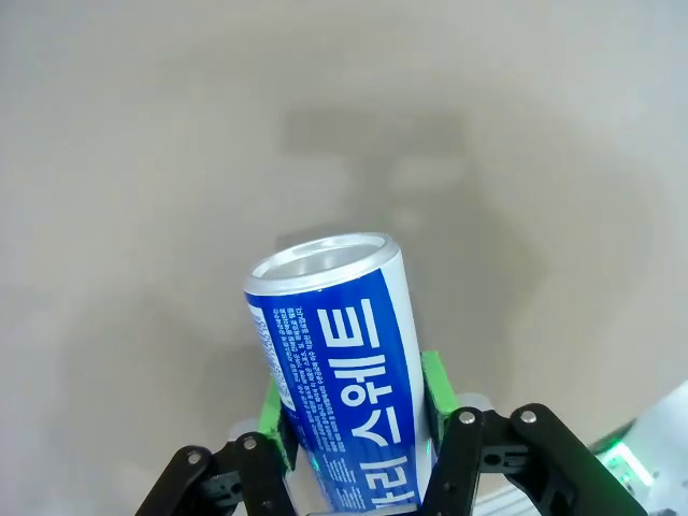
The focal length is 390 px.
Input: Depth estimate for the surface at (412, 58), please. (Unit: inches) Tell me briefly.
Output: 6.3 inches or so.
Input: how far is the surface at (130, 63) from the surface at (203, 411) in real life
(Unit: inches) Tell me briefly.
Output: The distance is about 7.3 inches.
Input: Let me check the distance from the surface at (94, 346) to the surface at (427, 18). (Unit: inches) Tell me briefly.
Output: roughly 9.6 inches
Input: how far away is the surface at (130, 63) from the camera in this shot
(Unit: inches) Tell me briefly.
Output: The camera is 6.0 inches from the surface at (130, 63).
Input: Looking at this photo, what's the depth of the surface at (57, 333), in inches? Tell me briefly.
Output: Roughly 7.1 inches from the viewpoint.
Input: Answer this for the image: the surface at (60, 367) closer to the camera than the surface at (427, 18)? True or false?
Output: False
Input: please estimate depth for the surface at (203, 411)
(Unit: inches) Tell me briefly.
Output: Depth: 7.7 inches.
